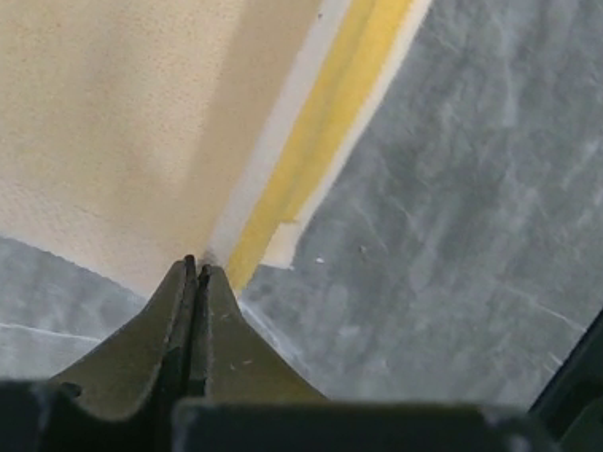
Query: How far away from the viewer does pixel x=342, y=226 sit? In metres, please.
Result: 0.222 m.
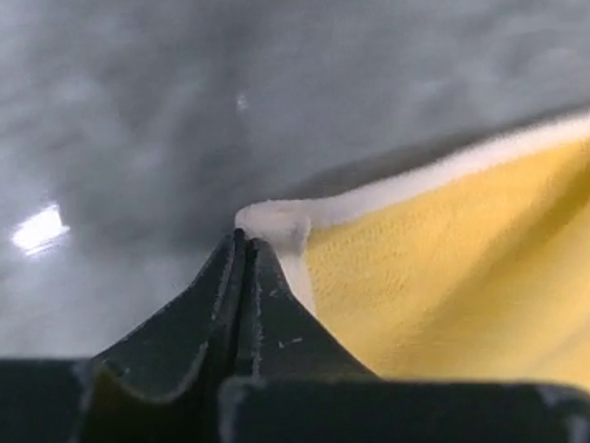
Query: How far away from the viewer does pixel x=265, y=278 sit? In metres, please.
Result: 0.116 m.
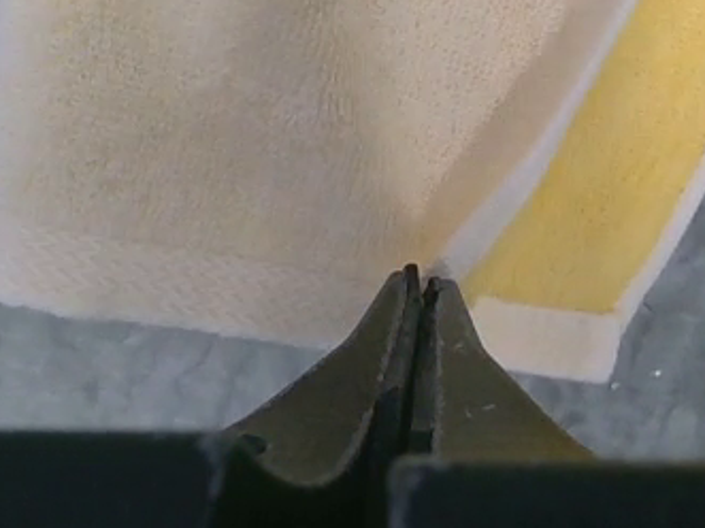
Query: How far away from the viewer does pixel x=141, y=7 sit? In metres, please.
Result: 0.143 m.
